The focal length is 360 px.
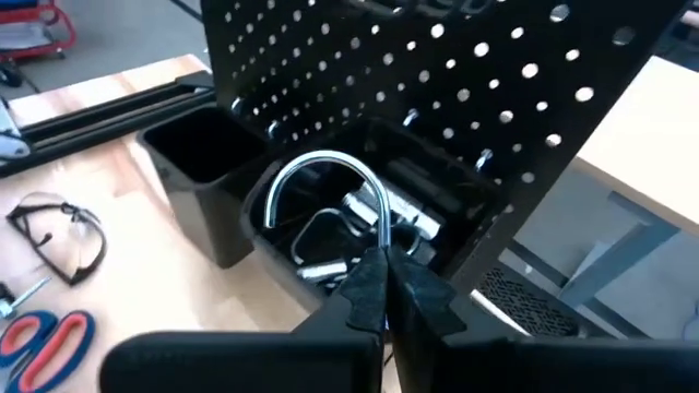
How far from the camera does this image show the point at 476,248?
16.4 cm

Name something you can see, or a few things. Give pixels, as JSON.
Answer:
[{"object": "silver curved bar", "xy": [384, 235]}]

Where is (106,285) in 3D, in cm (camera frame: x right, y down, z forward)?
(-27.4, 9.7, 39.2)

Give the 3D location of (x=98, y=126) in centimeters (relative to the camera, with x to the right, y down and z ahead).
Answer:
(-39.1, -11.4, 54.1)

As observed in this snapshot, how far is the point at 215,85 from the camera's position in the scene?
0.343m

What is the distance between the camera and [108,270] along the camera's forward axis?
404 millimetres

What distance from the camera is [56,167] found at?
1.627 feet

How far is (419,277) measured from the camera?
8.1 centimetres

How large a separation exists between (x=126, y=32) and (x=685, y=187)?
2872 mm

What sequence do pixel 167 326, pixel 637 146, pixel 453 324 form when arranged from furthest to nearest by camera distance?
1. pixel 637 146
2. pixel 167 326
3. pixel 453 324

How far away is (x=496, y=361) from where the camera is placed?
1.61 inches

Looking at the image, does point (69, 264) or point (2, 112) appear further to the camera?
point (2, 112)

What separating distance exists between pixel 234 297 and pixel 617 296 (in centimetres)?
158.8

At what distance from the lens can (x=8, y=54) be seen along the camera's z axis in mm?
1789

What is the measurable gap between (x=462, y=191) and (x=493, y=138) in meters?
0.034

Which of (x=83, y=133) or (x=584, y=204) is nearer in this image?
(x=83, y=133)

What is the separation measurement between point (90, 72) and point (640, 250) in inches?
104.16

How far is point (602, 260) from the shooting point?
1184 millimetres
